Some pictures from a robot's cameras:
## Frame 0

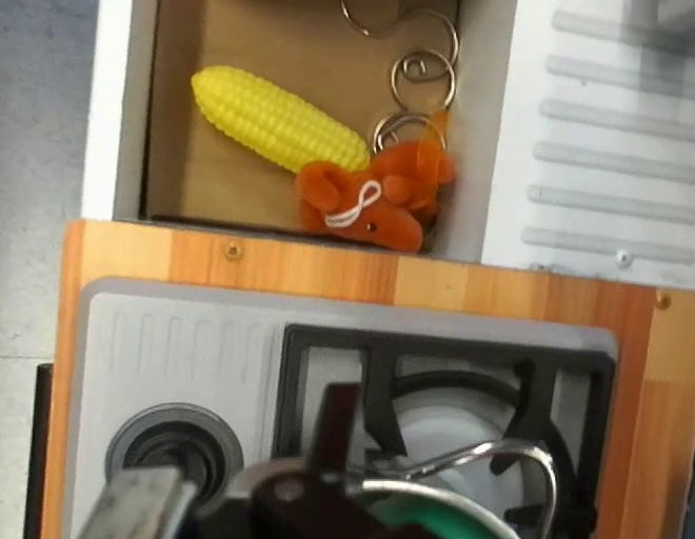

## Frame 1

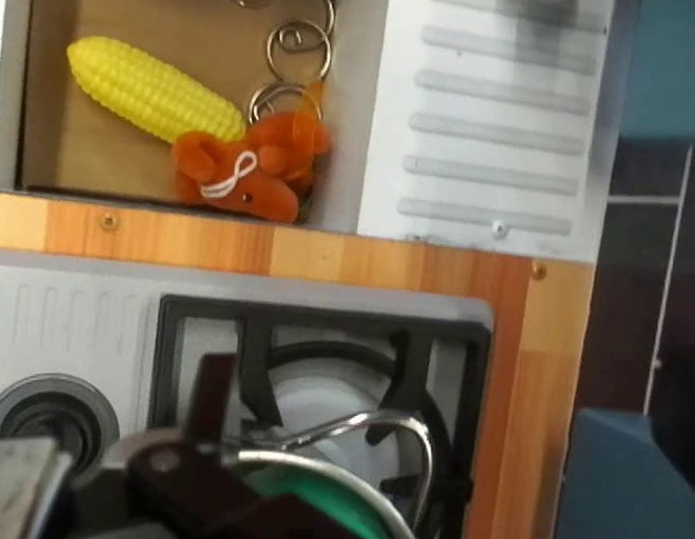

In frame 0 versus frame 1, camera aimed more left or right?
Left

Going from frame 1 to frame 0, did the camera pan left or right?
Left

